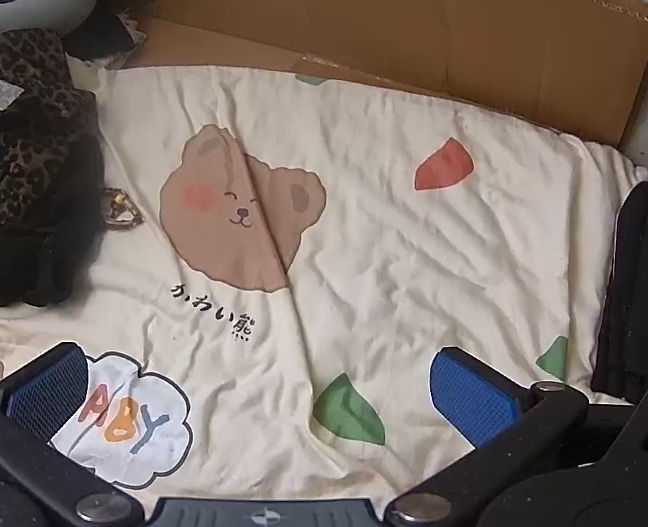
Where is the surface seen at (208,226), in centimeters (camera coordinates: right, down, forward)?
(-12.5, -3.9, 58.9)

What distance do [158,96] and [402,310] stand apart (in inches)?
17.50

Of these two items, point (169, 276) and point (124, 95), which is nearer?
point (169, 276)

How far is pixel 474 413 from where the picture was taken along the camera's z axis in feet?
0.365

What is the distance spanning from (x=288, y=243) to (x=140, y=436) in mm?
246

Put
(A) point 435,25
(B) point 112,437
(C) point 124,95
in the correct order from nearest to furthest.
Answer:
(B) point 112,437 < (A) point 435,25 < (C) point 124,95

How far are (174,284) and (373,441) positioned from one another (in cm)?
25.8

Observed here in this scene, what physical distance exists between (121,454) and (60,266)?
21.5cm

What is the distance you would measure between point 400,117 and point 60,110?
0.420m

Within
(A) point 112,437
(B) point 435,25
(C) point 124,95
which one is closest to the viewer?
(A) point 112,437

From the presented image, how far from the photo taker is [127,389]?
1.657ft

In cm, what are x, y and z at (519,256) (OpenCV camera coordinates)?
(19.7, -0.4, 52.9)

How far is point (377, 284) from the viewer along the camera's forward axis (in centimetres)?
53.7

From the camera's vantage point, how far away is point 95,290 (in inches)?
22.21

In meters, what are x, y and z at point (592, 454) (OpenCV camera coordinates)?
(0.048, 0.034, 0.085)

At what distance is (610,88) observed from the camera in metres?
0.505

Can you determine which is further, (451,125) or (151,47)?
(151,47)

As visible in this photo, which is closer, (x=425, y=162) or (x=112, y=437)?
(x=112, y=437)

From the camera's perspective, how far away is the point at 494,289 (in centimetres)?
51.7

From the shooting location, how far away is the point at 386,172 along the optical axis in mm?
601

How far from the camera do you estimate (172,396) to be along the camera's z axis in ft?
1.638

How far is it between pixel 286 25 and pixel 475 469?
0.752 meters

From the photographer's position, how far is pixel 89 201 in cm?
60.8
